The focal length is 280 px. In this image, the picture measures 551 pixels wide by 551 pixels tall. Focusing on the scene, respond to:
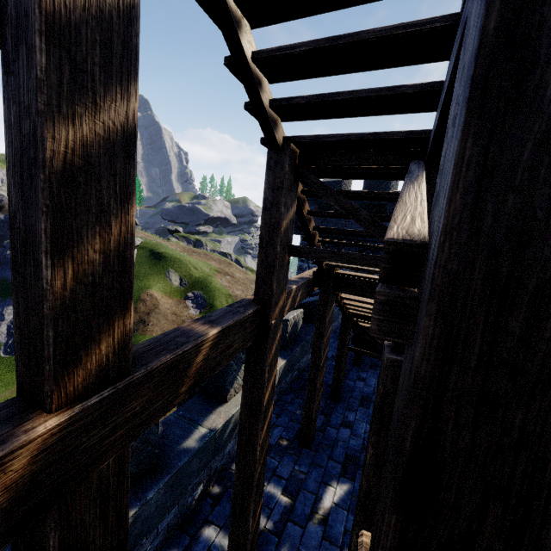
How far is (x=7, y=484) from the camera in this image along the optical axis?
2.99 ft

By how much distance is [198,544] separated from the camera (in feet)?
12.8

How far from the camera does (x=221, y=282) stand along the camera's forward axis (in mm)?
48531

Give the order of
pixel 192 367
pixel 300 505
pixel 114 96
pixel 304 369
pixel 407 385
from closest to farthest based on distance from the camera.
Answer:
pixel 407 385
pixel 114 96
pixel 192 367
pixel 300 505
pixel 304 369

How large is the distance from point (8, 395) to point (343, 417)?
36293 mm

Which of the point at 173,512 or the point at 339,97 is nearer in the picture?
the point at 339,97

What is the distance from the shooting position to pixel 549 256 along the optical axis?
409 millimetres

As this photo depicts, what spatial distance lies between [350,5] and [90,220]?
6.41ft

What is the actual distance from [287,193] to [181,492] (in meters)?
4.44

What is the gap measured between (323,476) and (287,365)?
9.24 ft

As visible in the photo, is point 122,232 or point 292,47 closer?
point 122,232

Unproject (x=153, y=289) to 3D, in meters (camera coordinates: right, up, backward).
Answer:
(-18.61, -2.17, -42.09)

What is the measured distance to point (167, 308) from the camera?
3953 centimetres

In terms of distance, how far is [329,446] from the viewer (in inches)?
236

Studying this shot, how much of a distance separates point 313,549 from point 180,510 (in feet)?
6.65

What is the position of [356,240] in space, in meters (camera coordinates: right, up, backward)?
(4.46, 1.91, -15.11)

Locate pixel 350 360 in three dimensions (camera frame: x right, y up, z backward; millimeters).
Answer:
(2839, -3196, -10383)

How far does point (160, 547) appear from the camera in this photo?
12.4ft

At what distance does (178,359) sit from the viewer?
1.69 m

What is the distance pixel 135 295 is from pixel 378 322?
146ft

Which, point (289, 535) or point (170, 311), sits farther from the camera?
point (170, 311)

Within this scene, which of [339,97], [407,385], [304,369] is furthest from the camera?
[304,369]

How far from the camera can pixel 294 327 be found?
851cm
